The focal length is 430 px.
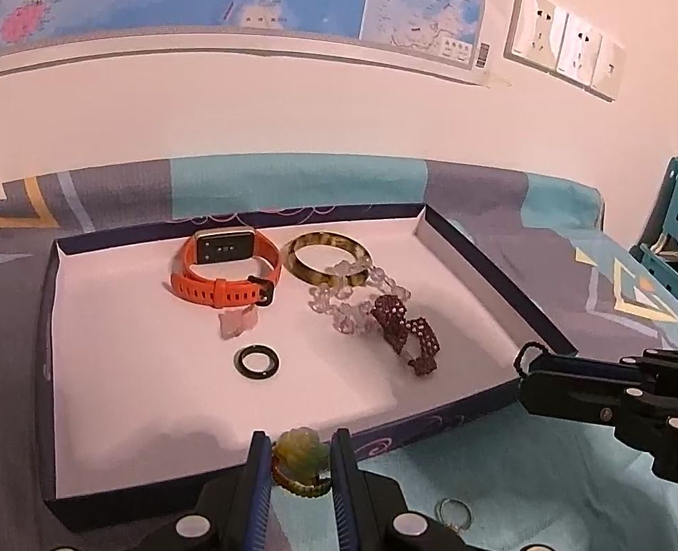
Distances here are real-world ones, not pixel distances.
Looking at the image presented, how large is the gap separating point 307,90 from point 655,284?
47.4cm

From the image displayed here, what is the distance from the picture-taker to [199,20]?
0.280 meters

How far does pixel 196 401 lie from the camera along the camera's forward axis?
197 millimetres

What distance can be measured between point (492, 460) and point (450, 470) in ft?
0.089

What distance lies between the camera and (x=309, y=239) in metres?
0.328

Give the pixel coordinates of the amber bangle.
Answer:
(326, 259)

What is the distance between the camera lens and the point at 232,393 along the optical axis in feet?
0.675

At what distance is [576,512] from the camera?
181mm

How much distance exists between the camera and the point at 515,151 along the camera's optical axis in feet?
1.627

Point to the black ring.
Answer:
(258, 363)

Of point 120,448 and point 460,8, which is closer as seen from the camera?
point 120,448

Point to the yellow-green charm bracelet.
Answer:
(300, 455)

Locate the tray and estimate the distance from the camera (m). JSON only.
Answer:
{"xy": [49, 372], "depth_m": 0.165}

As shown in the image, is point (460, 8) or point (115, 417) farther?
point (460, 8)

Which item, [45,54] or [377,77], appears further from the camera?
[377,77]

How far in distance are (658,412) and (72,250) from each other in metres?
0.323

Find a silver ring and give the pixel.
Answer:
(455,512)

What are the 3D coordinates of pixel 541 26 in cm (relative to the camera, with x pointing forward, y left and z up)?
(39.6, -23.8, 29.4)

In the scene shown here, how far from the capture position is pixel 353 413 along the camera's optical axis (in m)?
0.212

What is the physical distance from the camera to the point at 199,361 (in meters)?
0.218

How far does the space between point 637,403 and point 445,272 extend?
0.225m

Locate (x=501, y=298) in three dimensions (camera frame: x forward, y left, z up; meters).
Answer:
(0.302, -0.121, -0.014)

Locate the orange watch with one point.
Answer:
(224, 274)
